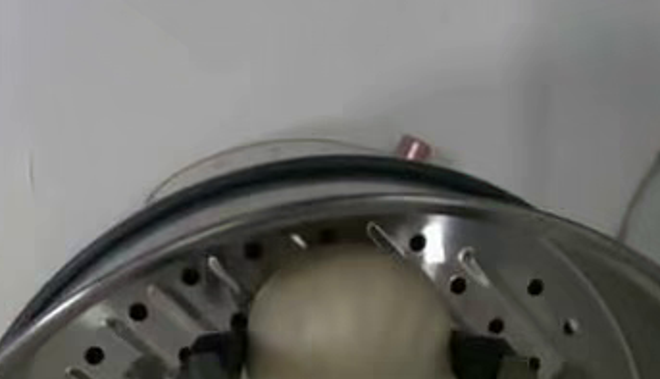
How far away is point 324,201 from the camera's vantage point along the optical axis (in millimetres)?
206

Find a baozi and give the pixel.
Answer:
[337, 329]

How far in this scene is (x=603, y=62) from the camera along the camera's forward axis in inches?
15.88

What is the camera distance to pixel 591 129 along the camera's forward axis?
1.340 feet

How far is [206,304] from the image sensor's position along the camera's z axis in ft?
0.829

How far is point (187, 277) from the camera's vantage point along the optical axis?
0.253 meters

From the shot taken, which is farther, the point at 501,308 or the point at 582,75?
the point at 582,75

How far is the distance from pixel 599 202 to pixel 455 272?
7.82 inches

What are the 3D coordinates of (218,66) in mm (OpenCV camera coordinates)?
(-64, -70, 360)

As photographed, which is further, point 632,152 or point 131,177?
point 632,152

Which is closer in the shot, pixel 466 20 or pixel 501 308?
pixel 501 308

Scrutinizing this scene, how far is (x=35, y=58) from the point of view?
34.1cm

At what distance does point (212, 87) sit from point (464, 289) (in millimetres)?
186

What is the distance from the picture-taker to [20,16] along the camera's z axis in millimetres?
336

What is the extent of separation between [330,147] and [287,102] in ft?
0.118

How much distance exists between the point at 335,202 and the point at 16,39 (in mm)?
233

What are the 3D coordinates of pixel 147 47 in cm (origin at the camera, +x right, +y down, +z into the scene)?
(-10.2, -8.0, 35.1)

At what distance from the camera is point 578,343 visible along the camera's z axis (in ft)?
0.902
